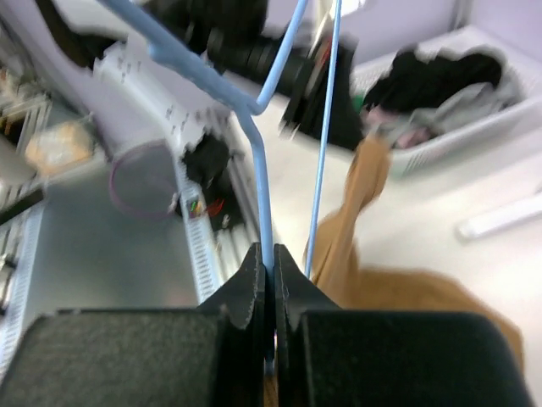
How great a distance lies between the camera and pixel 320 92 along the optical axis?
0.323m

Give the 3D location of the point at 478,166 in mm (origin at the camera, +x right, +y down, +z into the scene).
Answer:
(386, -77, 621)

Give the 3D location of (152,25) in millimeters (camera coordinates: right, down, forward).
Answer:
(-30, -44, 80)

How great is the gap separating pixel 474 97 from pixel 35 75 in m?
0.847

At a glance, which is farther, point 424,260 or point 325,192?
point 325,192

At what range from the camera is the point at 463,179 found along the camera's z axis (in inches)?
24.04

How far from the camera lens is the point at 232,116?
87.5 centimetres

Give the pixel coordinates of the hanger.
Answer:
[256,161]

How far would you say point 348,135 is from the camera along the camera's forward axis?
1.142ft

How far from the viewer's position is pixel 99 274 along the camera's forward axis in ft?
2.118

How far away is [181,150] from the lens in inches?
22.82

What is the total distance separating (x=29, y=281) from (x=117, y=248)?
7.55 inches

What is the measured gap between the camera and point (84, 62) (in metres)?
0.512

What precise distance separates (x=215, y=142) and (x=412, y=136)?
0.358m

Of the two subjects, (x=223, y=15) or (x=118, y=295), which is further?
(x=118, y=295)

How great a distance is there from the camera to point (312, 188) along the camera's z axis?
669 mm

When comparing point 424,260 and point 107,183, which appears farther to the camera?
point 107,183

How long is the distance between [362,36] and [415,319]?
0.984 m
